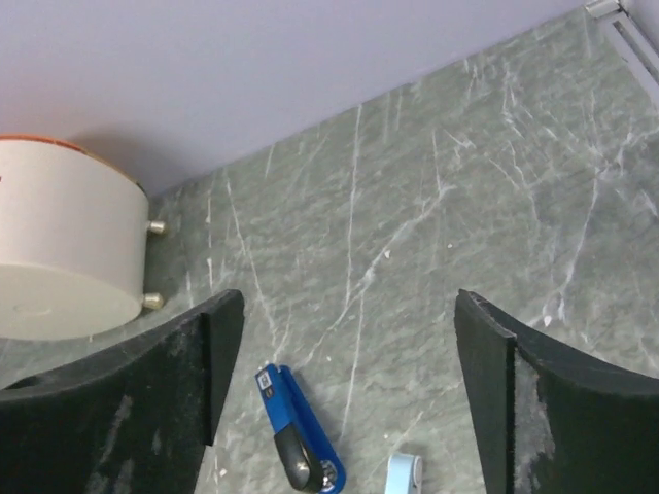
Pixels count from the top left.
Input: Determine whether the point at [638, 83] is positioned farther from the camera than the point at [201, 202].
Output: No
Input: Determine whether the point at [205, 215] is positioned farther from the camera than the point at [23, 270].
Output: Yes
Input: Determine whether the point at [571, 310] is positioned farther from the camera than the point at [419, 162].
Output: No
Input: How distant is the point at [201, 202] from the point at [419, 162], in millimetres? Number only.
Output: 357
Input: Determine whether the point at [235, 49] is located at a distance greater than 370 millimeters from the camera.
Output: Yes
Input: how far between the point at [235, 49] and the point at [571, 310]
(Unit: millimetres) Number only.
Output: 491
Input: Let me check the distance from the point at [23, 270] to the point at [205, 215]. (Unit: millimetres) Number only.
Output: 264
